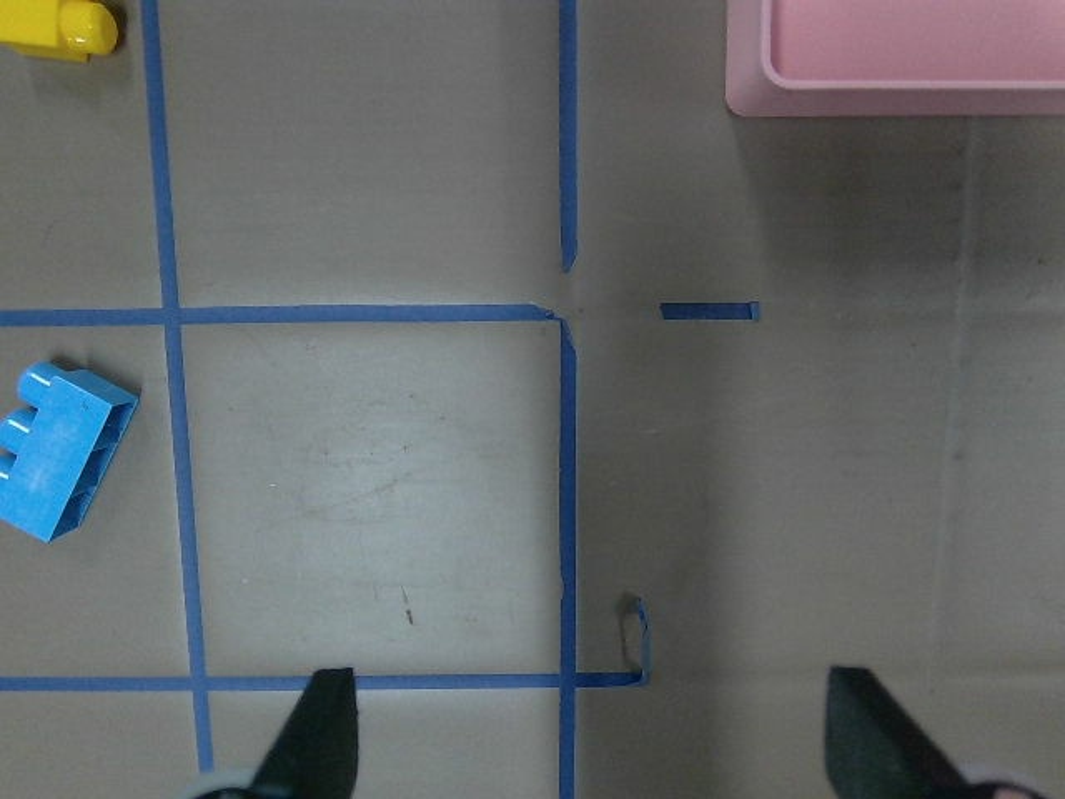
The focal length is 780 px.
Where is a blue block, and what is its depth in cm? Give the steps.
Position in the image: (60, 441)
Endpoints: (16, 525), (88, 372)
Size in pixels = sqrt((88 - 16)**2 + (525 - 372)**2) = 169 px
Physical size ~ 10.2 cm
Distance from the camera = focal length * physical size / size in pixels = 780 * 10.2 / 169 = 47.1 cm
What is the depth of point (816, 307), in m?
0.476
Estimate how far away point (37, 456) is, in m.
0.460
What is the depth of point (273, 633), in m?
0.519
